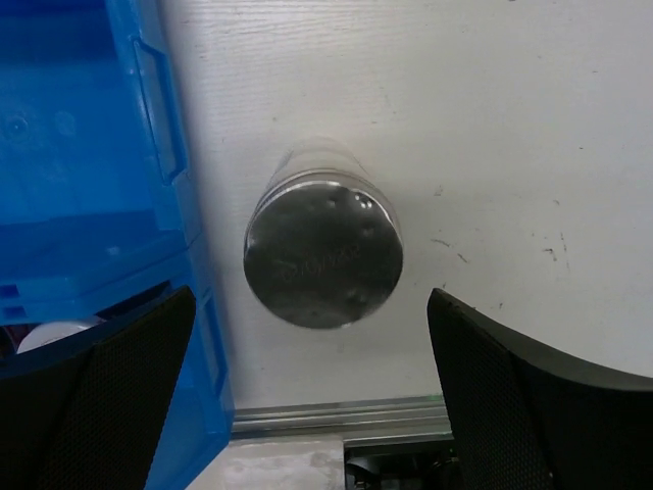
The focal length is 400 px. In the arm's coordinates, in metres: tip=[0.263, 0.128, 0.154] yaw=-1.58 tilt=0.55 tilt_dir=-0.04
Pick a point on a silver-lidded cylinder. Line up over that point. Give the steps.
Silver-lidded cylinder: at (322, 260)
Spot straight below the gripper: (309, 295)
Offset right in the picture ~ 0.005 m
Offset up in the picture ~ 0.016 m
Picture right, in the arm's axes = (cos(yaw), sin(yaw)) = (cos(-1.58), sin(-1.58)) = (-0.009, -1.000)
Picture up, in the arm's axes = (-sin(yaw), cos(yaw)) = (1.000, -0.009)
Move = offset right * picture right + offset up * picture up = 0.005 * (-0.009, -1.000) + 0.016 * (1.000, -0.009) = (0.016, -0.005) m
Target = tip + move = (0.263, 0.128) + (0.016, -0.005) = (0.279, 0.123) m
Length of the move = sqrt(0.016**2 + (-0.005)**2) = 0.017 m
Lined up already (within 0.02 m)? 0.017 < 0.02, so yes
